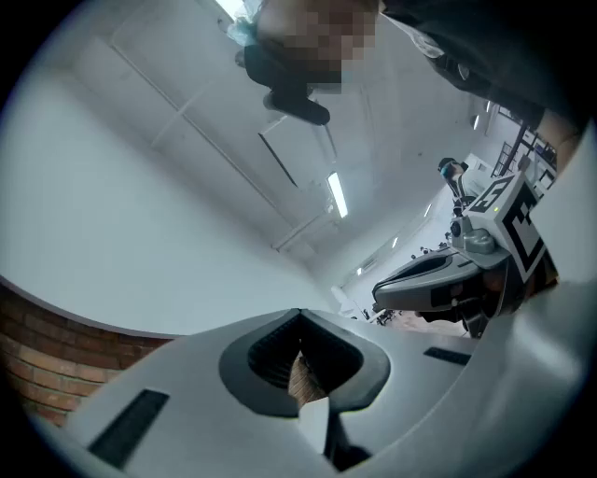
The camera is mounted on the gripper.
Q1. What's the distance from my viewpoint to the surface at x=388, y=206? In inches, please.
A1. 139.8 inches

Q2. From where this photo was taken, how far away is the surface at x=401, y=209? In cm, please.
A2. 342.4 centimeters

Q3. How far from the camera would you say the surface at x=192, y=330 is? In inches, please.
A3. 19.8 inches

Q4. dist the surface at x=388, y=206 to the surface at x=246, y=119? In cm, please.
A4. 390.9 centimeters

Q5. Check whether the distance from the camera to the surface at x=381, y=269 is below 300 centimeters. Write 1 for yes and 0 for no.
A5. 0

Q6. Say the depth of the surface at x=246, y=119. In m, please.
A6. 1.323 meters

